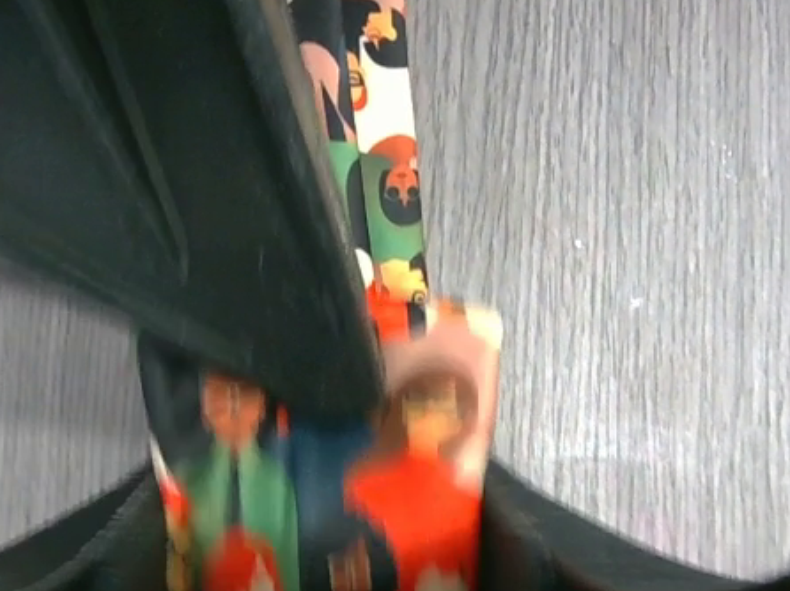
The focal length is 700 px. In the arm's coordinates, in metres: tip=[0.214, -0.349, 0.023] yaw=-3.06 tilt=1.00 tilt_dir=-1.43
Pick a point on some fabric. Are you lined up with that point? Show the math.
Fabric: at (321, 540)
Going straight down, the gripper lands at: (329, 451)
Error right in the image ≈ 0.004 m
Error up in the image ≈ -0.013 m
Image right, in the arm's axes = (cos(yaw), sin(yaw)) = (cos(-3.06), sin(-3.06)) = (-0.997, -0.082)
Image up, in the arm's axes = (-sin(yaw), cos(yaw)) = (0.082, -0.997)
Move = error right × image right + error up × image up = 0.004 × (-0.997, -0.082) + (-0.013) × (0.082, -0.997) = (-0.005, 0.013) m
Target = tip + move = (0.214, -0.349) + (-0.005, 0.013) = (0.209, -0.336) m
Length of the move = √((-0.005)² + 0.013²) = 0.014 m
Lined up (within 0.02 m)? 0.014 < 0.02, so yes
